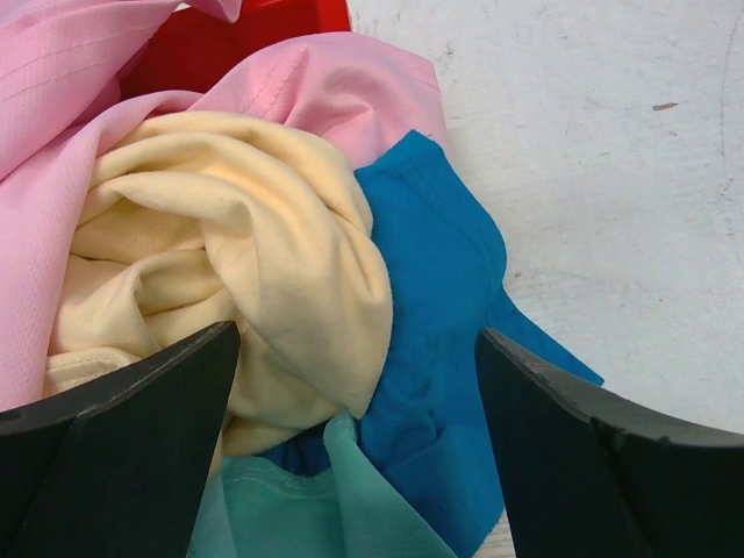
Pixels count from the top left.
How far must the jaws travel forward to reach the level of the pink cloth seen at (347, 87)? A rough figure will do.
Depth-wise, along the approach, the pink cloth seen at (347, 87) lies in front of the fingers by 9 cm.
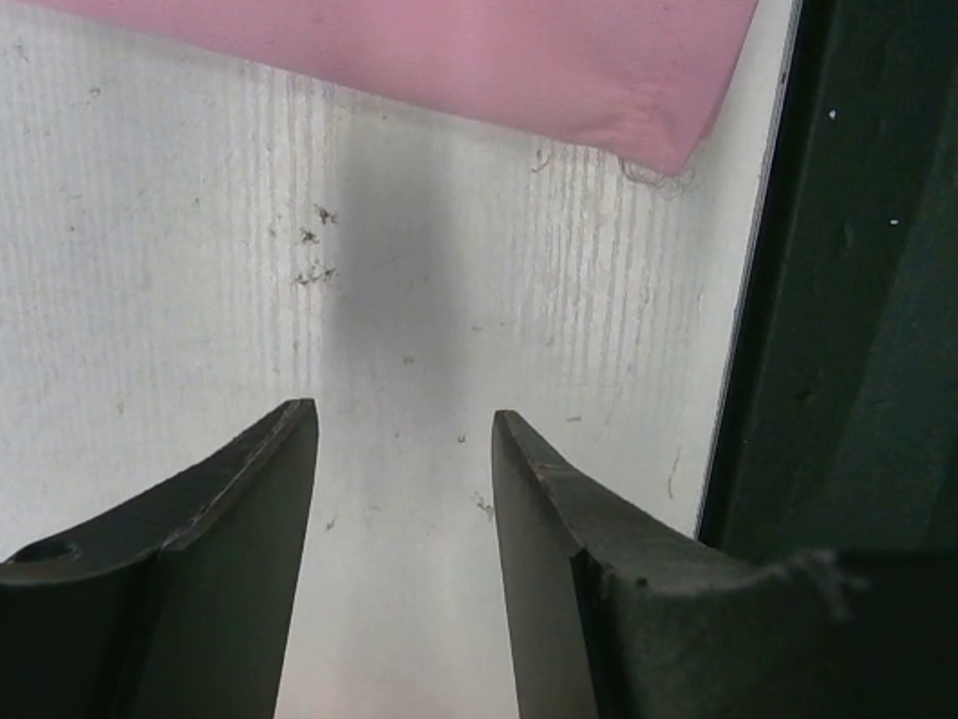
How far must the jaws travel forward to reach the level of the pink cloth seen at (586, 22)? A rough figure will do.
Depth-wise, along the approach, the pink cloth seen at (586, 22) lies in front of the fingers by 9 cm.
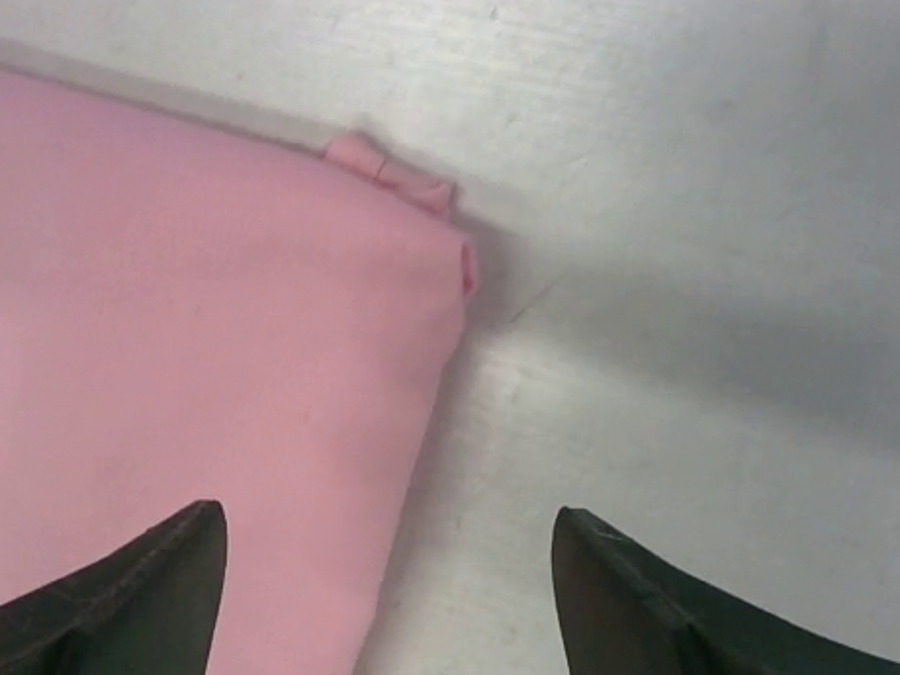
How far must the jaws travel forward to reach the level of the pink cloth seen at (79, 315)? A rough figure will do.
Depth-wise, along the approach, the pink cloth seen at (79, 315) lies in front of the fingers by 9 cm.
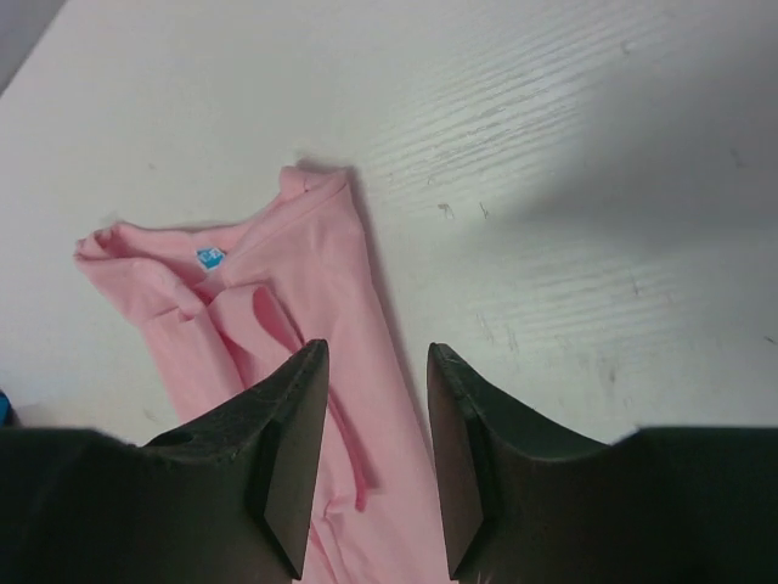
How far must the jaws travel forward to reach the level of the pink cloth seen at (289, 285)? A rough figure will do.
Depth-wise, along the approach, the pink cloth seen at (289, 285) lies in front of the fingers by 8 cm.
